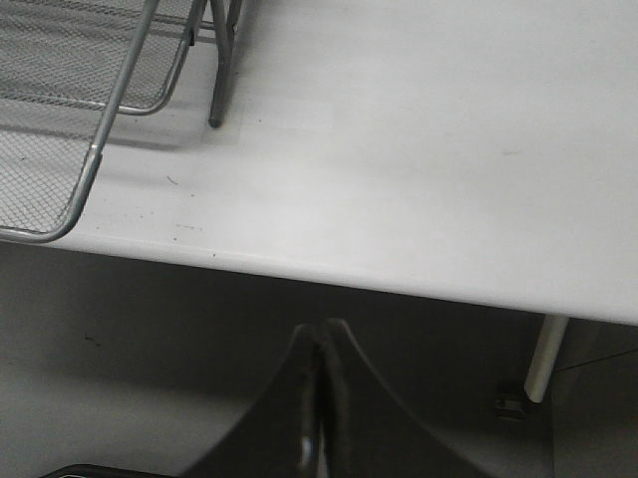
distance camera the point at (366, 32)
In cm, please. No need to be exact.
It's about 45 cm away.
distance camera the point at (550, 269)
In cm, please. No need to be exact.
It's about 36 cm away.
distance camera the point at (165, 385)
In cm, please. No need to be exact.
It's about 106 cm away.
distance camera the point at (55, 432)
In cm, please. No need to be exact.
It's about 103 cm away.
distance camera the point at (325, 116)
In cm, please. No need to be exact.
It's about 41 cm away.
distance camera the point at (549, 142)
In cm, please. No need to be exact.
It's about 41 cm away.
